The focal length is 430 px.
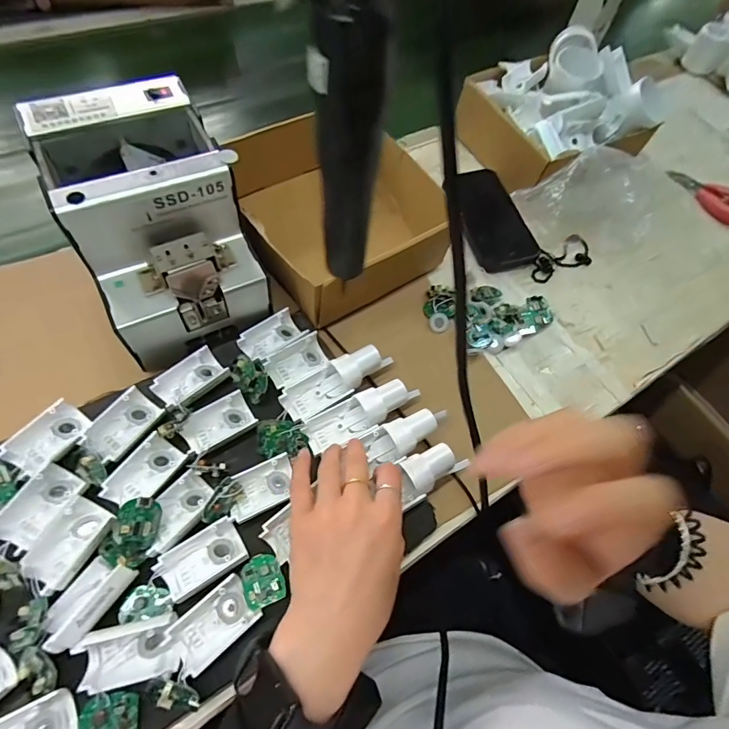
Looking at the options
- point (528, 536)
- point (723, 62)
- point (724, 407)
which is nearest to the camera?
point (528, 536)

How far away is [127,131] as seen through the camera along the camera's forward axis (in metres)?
0.355

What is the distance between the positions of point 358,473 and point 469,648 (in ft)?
0.735

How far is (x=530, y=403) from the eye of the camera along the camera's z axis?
1.402 ft

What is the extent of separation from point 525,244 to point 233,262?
0.340 m

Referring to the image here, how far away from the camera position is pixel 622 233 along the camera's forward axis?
0.527 meters

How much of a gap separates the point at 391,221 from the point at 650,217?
324mm

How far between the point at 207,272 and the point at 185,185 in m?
0.065

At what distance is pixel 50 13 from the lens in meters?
0.664

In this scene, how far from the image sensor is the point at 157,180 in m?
0.316

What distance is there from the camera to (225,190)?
13.46 inches

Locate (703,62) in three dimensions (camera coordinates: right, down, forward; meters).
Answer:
(0.633, -0.563, 0.808)

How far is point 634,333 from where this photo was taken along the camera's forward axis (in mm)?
484

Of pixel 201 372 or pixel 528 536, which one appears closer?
pixel 528 536

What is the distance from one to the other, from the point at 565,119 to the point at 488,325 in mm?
286

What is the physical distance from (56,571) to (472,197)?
55.4 centimetres

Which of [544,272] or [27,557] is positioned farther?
[544,272]

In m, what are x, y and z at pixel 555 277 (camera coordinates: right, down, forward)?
(0.224, -0.102, 0.508)

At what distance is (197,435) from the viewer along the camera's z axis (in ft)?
1.176

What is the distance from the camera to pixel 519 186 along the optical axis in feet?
1.774

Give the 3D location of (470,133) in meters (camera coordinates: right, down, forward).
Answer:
(0.141, -0.306, 0.572)

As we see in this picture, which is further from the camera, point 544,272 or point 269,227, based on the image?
point 269,227

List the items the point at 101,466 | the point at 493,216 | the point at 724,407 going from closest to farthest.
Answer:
the point at 101,466, the point at 493,216, the point at 724,407
